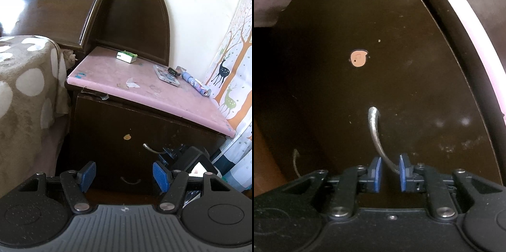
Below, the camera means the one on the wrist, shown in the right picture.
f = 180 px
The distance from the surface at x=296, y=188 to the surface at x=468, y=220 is 3.0 inches.
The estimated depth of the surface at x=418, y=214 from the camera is 2.3 inches.
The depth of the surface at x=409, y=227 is 2.0 inches.
